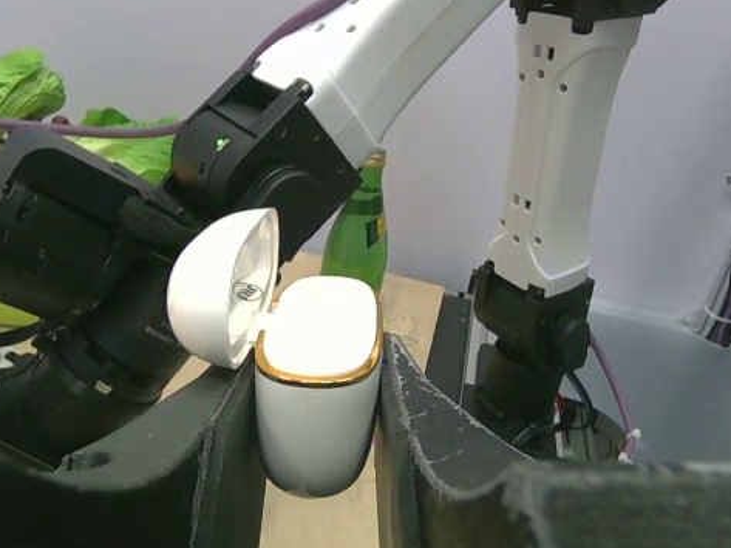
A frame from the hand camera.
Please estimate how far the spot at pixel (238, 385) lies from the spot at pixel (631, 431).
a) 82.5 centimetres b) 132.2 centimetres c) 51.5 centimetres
c
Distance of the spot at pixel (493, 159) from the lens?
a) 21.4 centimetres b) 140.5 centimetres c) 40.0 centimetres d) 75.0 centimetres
d
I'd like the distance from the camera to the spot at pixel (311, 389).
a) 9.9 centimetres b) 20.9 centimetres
a
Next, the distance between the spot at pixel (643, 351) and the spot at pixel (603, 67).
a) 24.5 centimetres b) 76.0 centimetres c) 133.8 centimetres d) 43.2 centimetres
d
